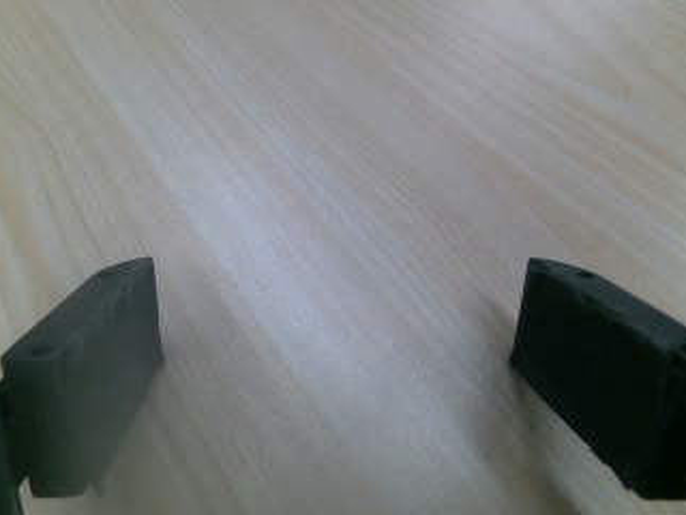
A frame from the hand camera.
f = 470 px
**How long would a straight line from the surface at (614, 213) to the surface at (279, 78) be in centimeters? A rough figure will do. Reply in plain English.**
In the real scene, the surface at (614, 213) and the surface at (279, 78) are separated by 10cm, point to point.

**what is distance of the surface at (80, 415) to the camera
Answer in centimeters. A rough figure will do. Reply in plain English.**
The camera sees the surface at (80, 415) at a depth of 6cm.

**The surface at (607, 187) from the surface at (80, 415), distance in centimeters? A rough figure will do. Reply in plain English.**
The segment joining the surface at (607, 187) and the surface at (80, 415) has a length of 14cm.

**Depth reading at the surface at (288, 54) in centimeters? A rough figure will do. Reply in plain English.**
Measured from the camera, the surface at (288, 54) is 15cm away.

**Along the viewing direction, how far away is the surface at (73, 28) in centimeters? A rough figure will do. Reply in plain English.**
Looking through the camera, the surface at (73, 28) is about 15cm away.

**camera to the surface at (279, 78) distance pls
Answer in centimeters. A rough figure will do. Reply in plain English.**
In camera coordinates, the surface at (279, 78) has a depth of 15cm.

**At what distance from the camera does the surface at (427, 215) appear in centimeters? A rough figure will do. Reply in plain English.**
The surface at (427, 215) lies at roughly 13cm from the camera.

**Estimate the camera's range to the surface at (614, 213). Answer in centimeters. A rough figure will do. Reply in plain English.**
From where the picture was taken, the surface at (614, 213) is about 13cm away.

